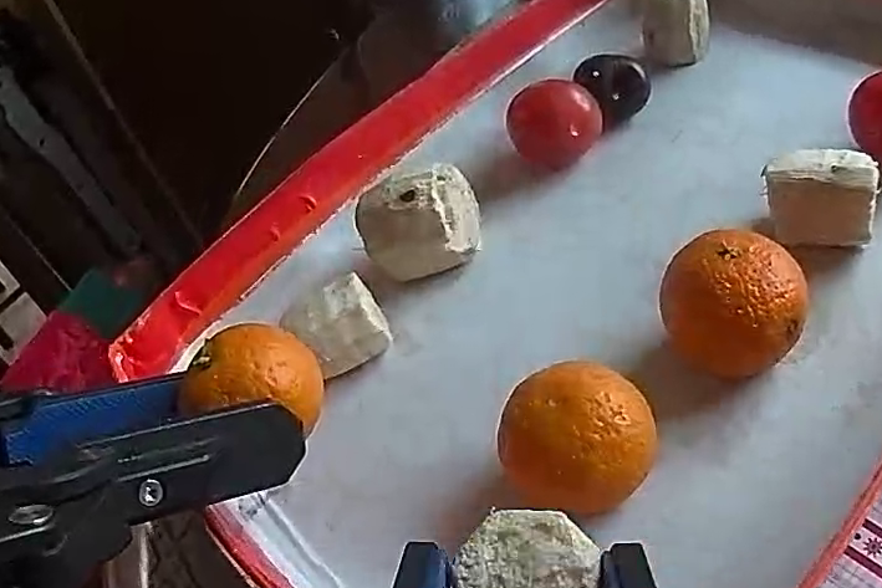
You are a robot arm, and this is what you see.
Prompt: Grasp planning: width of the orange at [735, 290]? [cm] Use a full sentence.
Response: The breadth of the orange at [735, 290] is about 3.6 cm.

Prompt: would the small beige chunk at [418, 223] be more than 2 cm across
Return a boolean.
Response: true

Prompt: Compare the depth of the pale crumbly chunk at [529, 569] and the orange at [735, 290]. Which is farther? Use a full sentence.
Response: Of the pale crumbly chunk at [529, 569] and the orange at [735, 290], the one sitting further away is the orange.

